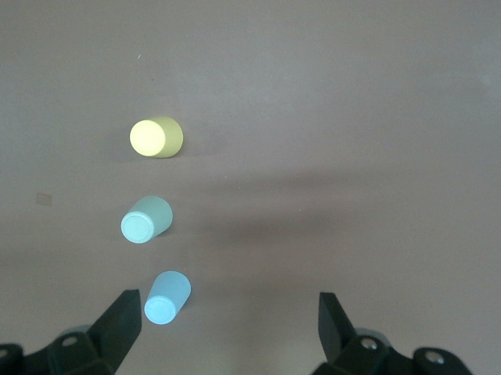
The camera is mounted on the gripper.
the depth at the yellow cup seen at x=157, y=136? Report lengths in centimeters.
47 cm
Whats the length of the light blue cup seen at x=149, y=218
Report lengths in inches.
4 in
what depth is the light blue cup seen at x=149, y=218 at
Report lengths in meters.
0.50 m
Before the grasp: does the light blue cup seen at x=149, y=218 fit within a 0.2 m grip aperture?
Yes
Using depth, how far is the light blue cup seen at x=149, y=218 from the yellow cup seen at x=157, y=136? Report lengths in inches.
5 in
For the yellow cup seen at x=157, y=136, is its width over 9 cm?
No
